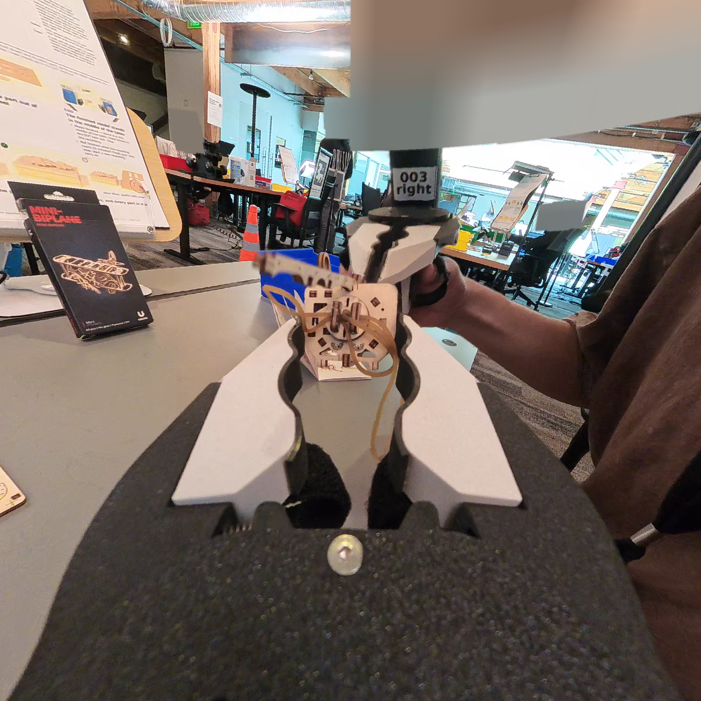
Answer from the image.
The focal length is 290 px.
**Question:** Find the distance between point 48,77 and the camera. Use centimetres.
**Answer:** 43.6 cm

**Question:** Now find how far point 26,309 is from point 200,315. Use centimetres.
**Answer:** 23.6 cm

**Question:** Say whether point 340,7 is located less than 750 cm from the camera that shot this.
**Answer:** yes

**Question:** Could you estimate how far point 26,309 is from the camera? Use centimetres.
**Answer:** 44.7 cm

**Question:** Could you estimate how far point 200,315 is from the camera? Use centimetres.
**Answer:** 55.3 cm

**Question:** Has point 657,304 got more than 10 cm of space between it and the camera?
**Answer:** yes

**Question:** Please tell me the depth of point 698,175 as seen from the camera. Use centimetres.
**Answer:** 46.2 cm

